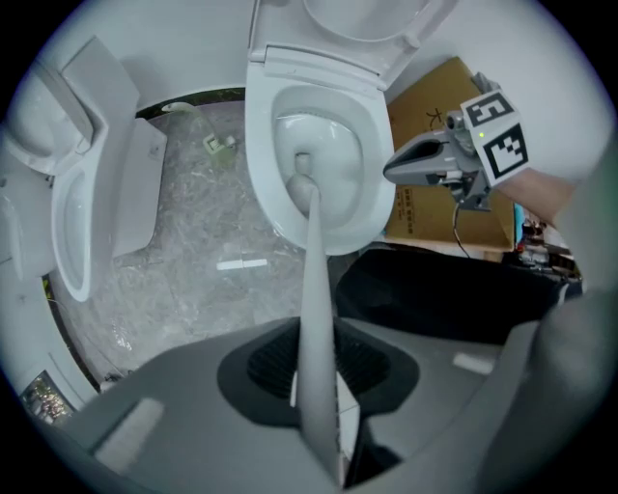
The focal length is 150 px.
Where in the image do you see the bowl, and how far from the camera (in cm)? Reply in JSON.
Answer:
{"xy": [372, 183], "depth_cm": 33.6}

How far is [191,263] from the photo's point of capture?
572mm

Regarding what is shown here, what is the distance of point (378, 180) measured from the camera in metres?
0.318

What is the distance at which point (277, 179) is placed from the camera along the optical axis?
0.244m

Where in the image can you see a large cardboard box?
(435, 96)

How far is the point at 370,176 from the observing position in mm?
344

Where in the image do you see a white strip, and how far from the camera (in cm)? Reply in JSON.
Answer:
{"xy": [241, 262], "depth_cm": 64.0}

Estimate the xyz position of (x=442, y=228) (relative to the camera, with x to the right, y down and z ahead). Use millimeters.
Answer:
(552, -78, 491)

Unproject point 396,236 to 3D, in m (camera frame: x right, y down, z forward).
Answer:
(0.481, -0.055, 0.761)

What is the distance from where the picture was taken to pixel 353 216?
0.355 meters

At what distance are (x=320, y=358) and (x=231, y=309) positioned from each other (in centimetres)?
74.5

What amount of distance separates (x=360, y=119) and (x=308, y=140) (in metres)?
0.198

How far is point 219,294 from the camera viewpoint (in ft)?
2.036

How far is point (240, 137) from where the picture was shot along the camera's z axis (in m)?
0.574

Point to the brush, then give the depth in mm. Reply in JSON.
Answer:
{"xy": [313, 260], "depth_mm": 142}

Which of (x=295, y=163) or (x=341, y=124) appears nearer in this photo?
(x=341, y=124)

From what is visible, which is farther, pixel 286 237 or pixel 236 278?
pixel 236 278

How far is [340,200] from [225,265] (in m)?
0.575

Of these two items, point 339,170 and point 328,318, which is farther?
point 339,170

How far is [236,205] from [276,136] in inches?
14.73

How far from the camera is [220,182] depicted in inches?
22.75
